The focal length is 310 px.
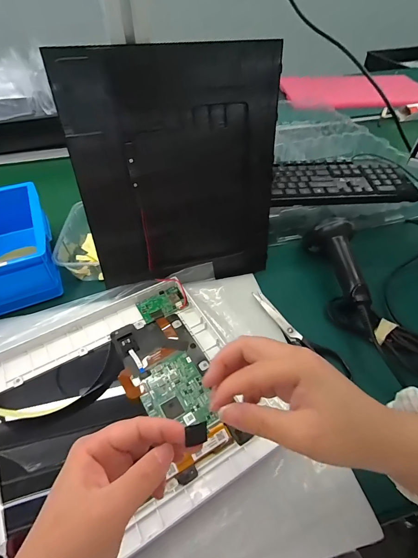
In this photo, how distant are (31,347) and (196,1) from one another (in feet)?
2.38

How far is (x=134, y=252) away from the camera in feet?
1.37

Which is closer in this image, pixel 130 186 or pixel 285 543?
pixel 285 543

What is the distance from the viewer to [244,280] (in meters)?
0.47

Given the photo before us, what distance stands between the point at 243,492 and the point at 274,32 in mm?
771

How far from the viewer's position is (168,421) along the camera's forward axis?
19.4 cm

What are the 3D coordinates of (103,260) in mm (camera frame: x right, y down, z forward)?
(-140, -25, 416)

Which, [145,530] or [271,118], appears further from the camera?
[271,118]

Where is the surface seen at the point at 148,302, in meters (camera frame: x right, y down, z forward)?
(-0.084, 0.033, 0.435)

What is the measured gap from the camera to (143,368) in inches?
14.35

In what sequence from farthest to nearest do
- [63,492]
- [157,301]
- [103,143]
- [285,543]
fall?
[157,301] > [103,143] > [285,543] > [63,492]

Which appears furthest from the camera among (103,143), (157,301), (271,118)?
(157,301)

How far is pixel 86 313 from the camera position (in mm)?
420

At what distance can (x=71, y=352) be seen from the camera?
387 millimetres

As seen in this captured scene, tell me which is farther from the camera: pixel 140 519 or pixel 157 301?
pixel 157 301

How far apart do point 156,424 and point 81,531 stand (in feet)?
0.20

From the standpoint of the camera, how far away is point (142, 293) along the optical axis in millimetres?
441

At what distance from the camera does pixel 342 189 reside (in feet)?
1.67

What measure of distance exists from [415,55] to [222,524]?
7.515ft

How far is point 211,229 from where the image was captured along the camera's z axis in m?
0.44

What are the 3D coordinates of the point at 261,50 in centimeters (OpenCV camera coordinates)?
(5.5, -24.3, 33.4)

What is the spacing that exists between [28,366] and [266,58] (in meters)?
0.44

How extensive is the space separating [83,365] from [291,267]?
0.34 meters
